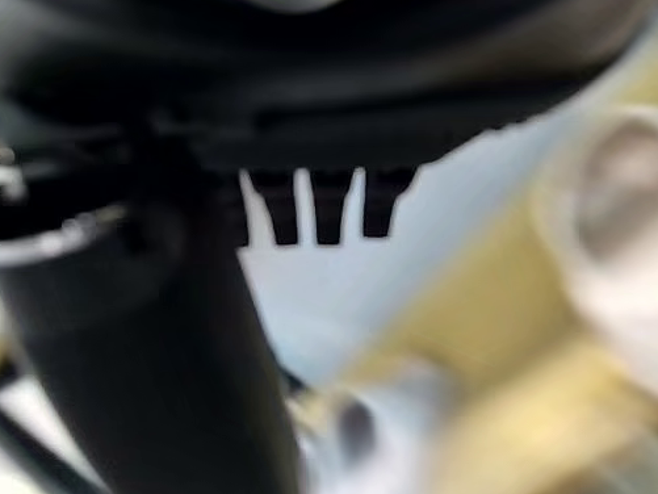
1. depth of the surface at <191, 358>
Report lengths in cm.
6.3 cm
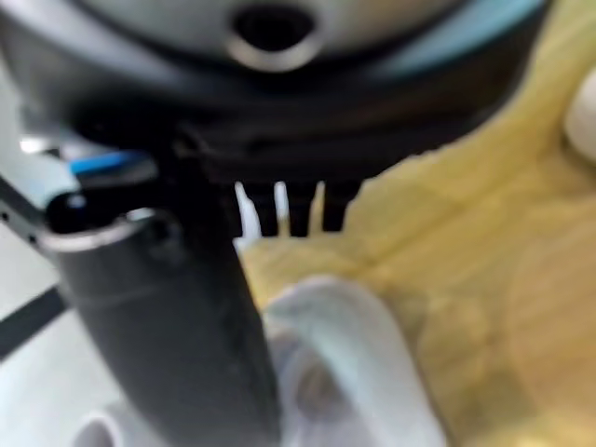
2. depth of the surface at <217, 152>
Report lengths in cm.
5.7 cm
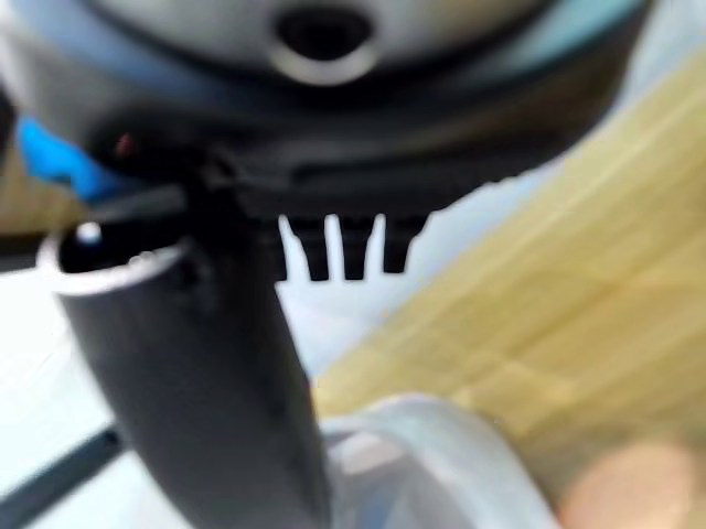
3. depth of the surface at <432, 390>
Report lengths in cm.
24.8 cm
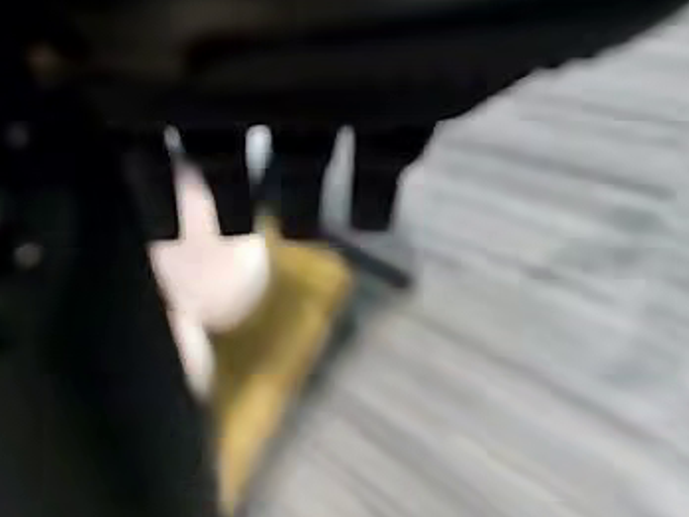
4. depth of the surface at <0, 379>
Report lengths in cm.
6.0 cm
